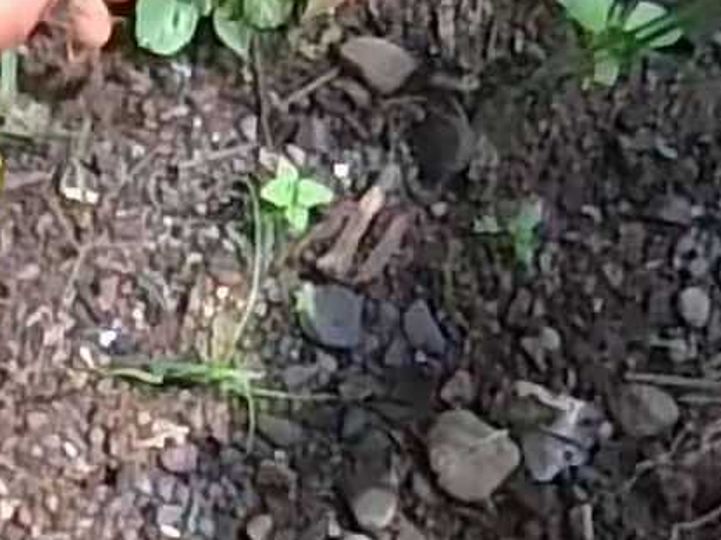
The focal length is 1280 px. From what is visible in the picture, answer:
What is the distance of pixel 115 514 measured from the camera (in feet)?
1.893

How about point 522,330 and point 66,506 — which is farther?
point 522,330

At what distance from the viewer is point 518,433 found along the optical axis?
622mm

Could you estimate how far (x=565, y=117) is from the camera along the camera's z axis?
661 millimetres

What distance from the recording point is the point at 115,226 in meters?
0.595

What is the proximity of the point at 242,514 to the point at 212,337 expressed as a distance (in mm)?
84

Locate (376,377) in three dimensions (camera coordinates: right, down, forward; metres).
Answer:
(0.007, 0.052, 0.621)

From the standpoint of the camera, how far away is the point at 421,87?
2.088ft

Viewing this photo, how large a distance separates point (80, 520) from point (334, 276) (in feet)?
0.543

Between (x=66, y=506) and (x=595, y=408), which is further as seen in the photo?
(x=595, y=408)

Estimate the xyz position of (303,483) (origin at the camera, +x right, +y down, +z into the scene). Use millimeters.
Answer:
(-28, 102, 606)

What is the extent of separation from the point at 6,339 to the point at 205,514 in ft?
0.404

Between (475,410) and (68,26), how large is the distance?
302 millimetres

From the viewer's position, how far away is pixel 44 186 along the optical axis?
23.20 inches

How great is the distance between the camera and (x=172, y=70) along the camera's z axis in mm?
607

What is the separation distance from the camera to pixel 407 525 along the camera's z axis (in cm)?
61.1

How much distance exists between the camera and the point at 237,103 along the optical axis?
0.618 m

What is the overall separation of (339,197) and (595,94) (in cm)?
14.6

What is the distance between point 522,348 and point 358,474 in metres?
0.102

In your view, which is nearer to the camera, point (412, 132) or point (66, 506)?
point (66, 506)

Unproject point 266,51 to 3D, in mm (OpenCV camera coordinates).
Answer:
(-46, -105, 622)
